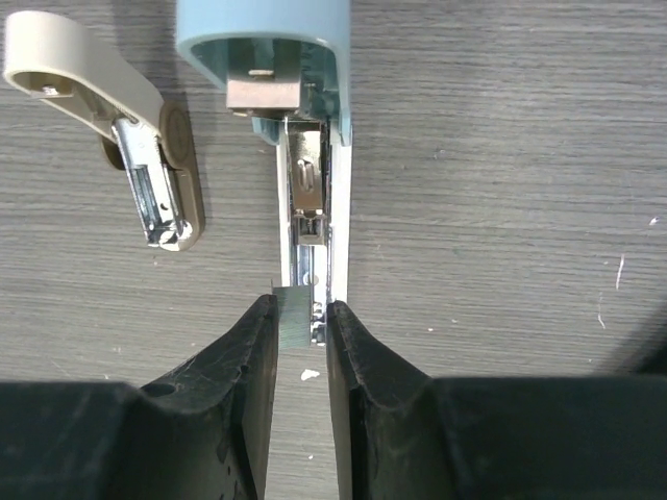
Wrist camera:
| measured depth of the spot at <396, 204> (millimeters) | 195 |
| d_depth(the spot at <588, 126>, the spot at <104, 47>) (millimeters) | 53 |
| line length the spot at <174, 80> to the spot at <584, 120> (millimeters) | 160 |
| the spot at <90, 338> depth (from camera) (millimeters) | 236 |
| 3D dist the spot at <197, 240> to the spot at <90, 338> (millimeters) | 93 |
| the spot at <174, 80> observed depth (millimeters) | 177 |
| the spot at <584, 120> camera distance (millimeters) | 177 |
